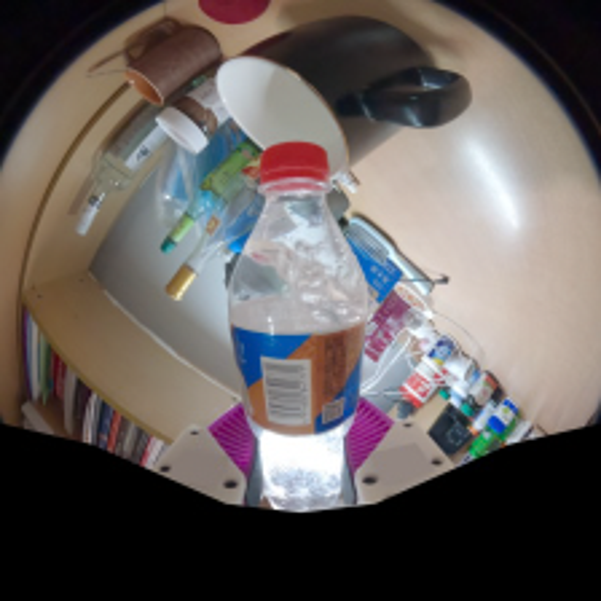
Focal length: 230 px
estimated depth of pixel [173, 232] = 33.0 centimeters
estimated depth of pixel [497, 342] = 28.1 centimeters
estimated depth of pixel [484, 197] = 12.9 centimeters
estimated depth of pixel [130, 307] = 56.5 centimeters
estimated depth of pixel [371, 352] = 52.8 centimeters
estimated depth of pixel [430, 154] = 14.2 centimeters
